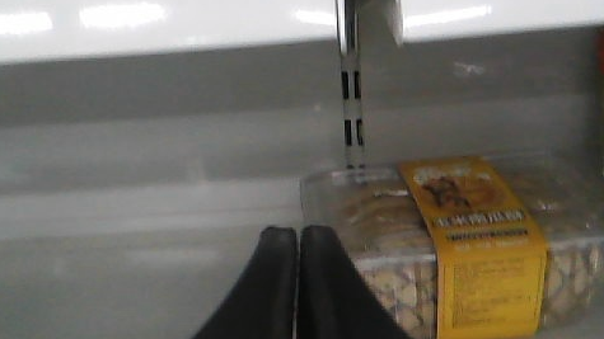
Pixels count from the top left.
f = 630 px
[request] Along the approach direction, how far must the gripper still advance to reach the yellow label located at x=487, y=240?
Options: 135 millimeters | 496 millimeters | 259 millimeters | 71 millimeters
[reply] 259 millimeters
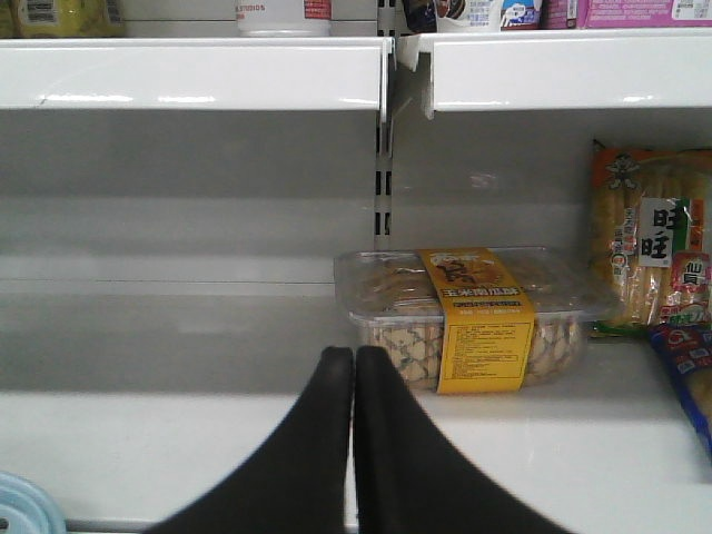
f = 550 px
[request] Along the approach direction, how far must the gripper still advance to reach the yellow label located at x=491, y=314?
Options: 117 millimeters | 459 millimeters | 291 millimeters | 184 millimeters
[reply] 291 millimeters
